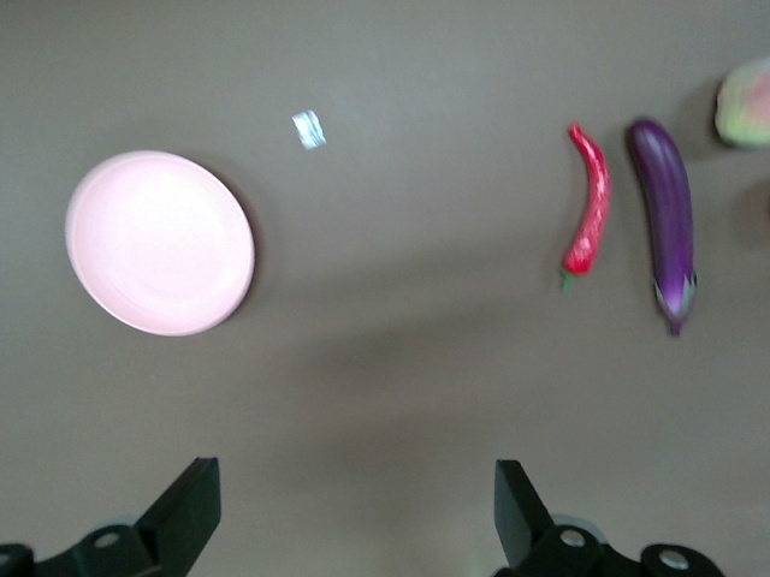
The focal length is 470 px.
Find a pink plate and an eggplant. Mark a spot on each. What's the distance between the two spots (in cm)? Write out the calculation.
Pink plate: at (159, 235), depth ≈ 51.8 cm
Eggplant: at (656, 156), depth ≈ 47.2 cm
Offset across the image ≈ 53.4 cm
Depth offset = 51.8 - 47.2 = 4.6 cm
Distance = √(offset across the image² + depth offset²) = √(53.4² + 4.6²) = 53.6 cm
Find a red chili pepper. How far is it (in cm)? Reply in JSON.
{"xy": [584, 249], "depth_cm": 50.5}
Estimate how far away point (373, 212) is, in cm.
51.8
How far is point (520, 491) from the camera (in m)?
0.127
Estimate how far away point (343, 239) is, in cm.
52.6
